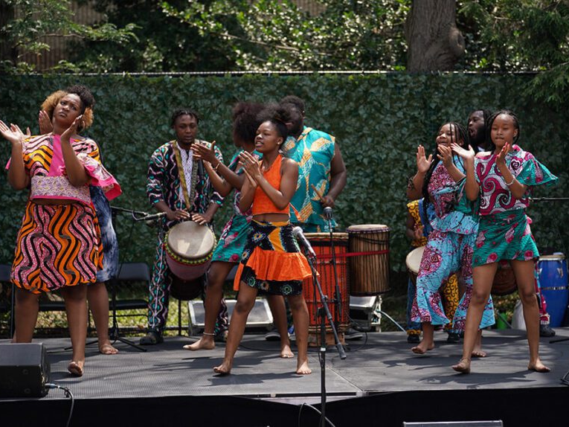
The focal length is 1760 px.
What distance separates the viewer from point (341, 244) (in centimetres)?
1501

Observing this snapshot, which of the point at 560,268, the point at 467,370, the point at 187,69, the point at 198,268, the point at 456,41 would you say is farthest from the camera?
the point at 187,69

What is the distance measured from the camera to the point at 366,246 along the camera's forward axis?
1510 cm

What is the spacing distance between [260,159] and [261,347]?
7.12 ft

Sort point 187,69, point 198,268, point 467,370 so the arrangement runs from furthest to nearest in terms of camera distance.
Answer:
1. point 187,69
2. point 198,268
3. point 467,370

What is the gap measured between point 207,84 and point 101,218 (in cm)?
571

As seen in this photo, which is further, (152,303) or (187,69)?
(187,69)

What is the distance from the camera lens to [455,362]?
1313 cm

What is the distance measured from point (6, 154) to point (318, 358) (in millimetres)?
6632

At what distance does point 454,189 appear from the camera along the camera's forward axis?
13.7 meters

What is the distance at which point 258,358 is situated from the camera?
1376cm

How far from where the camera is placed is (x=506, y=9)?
21414mm

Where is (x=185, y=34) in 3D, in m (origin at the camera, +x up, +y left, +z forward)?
(3.37, 1.86, 33.17)

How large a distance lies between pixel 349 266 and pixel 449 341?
3.58ft

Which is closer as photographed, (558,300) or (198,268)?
(198,268)

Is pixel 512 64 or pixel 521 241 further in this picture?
pixel 512 64

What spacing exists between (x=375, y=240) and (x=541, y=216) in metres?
5.67

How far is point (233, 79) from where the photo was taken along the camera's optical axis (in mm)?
19738

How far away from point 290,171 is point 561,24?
8293mm

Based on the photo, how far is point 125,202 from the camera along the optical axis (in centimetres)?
1961

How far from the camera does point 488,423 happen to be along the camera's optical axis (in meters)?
9.55

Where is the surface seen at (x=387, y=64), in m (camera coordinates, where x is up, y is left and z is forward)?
(2.46, -1.70, 29.04)

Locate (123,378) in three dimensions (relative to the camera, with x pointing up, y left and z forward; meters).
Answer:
(-1.10, 1.07, 11.79)
